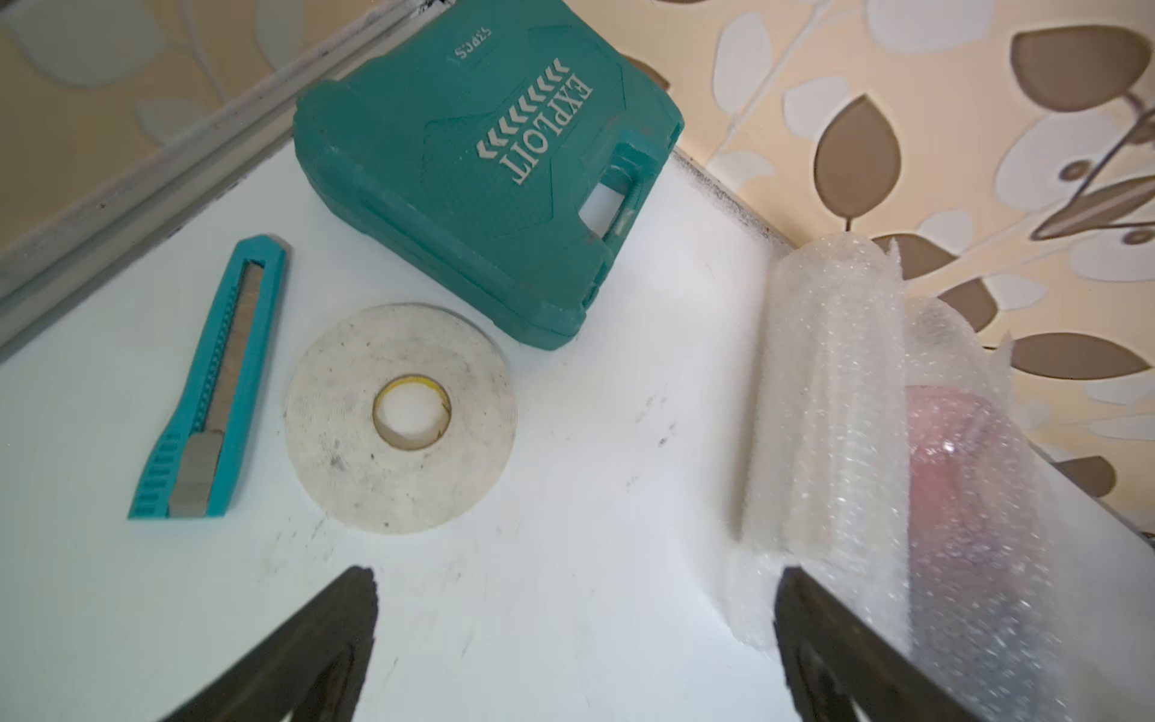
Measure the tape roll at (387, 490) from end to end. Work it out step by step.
True span ≈ 12.3 cm
Endpoints: (378, 306), (422, 529)
Apparent span = √((422 - 378)² + (529 - 306)²) = 227 px
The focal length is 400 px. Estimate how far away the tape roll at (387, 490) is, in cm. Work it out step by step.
Depth = focal length × true span / apparent span = 400 × 12.3 / 227 = 21.7 cm
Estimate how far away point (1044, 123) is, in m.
0.32
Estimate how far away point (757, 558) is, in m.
0.25
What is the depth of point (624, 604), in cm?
25.1
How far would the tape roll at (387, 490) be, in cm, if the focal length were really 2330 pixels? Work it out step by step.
Depth = focal length × true span / apparent span = 2330 × 12.3 / 227 = 126.3 cm
